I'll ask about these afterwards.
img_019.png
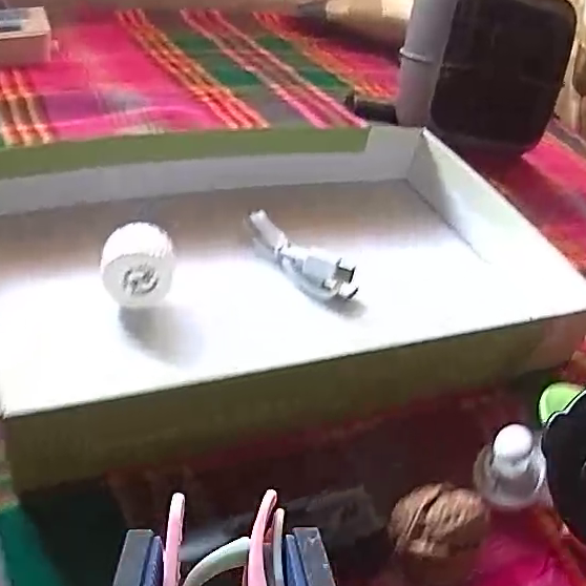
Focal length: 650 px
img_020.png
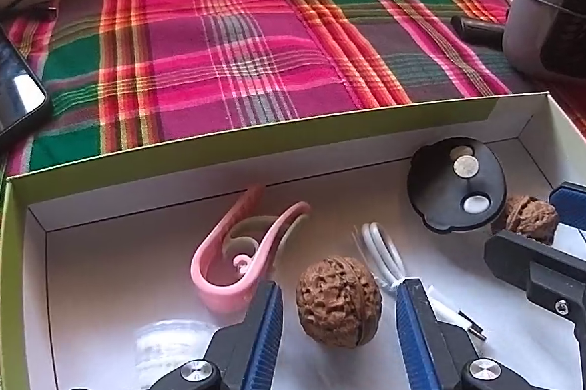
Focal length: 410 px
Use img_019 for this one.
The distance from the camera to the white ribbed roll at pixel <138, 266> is 22.9 cm.
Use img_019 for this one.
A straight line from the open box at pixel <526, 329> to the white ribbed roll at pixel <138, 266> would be 14.6 cm long.
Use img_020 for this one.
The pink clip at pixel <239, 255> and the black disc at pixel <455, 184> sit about 8.8 cm from each other.
